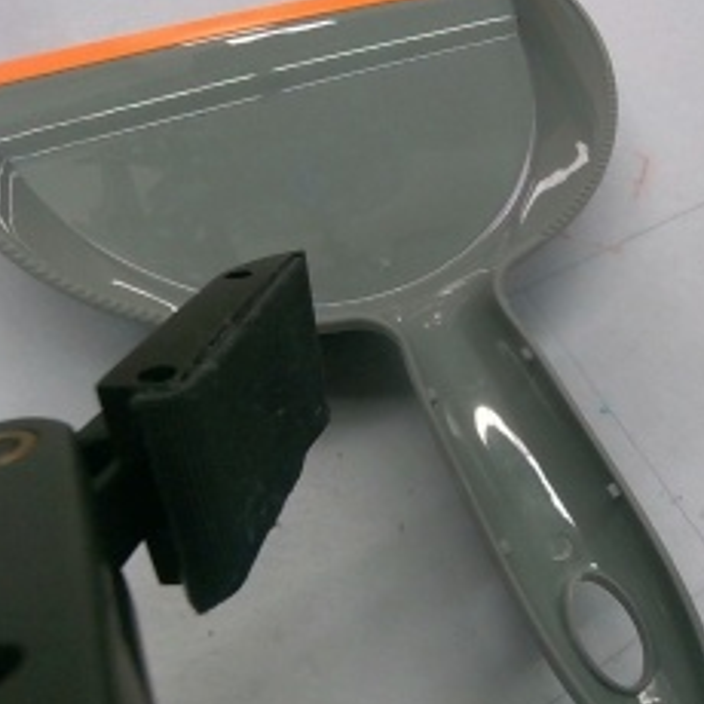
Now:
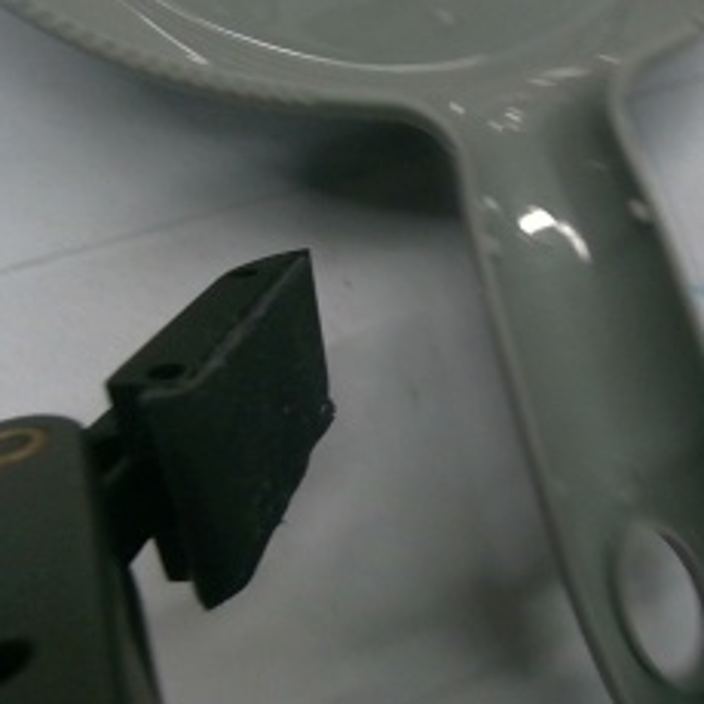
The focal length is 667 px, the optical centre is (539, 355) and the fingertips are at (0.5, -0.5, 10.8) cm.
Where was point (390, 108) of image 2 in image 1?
[353, 321]
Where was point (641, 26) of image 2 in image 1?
[506, 245]
